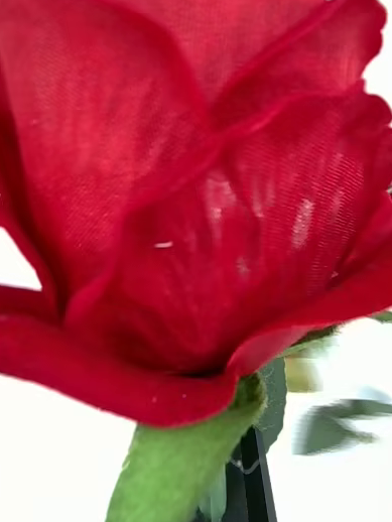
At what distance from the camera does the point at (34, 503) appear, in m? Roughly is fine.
That's 0.29 meters.
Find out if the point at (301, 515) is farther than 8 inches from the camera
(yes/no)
yes
